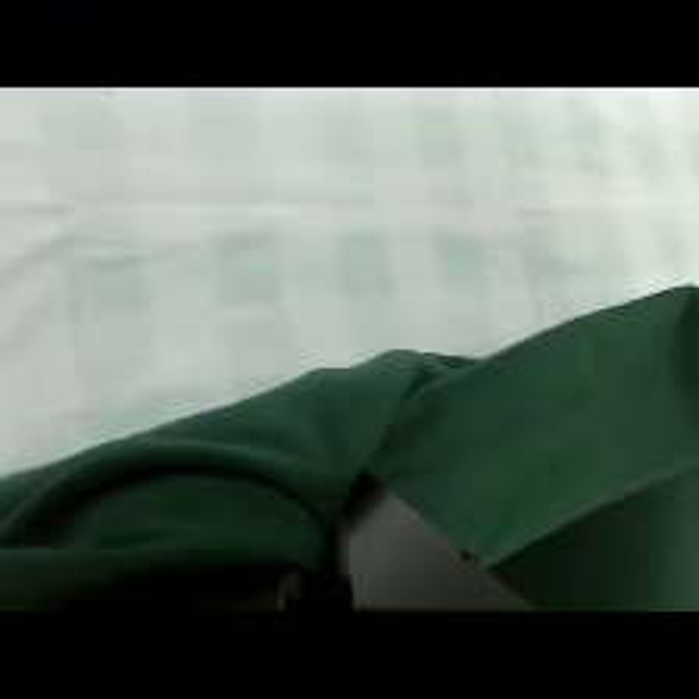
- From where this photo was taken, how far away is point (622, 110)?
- 610 mm
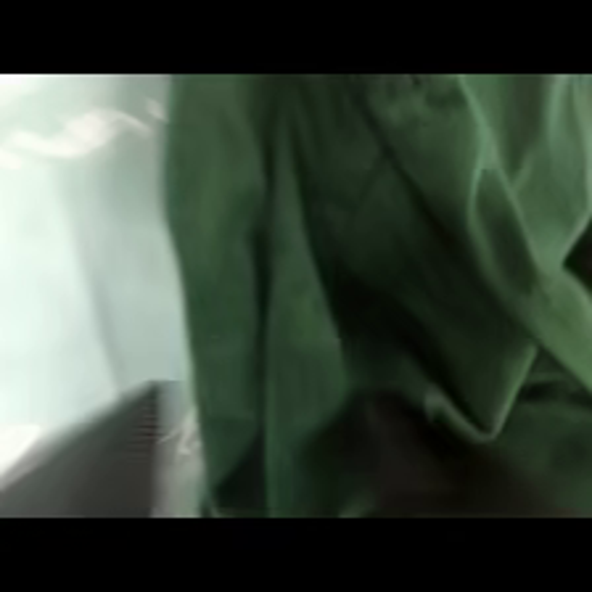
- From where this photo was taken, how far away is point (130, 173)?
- 182 mm
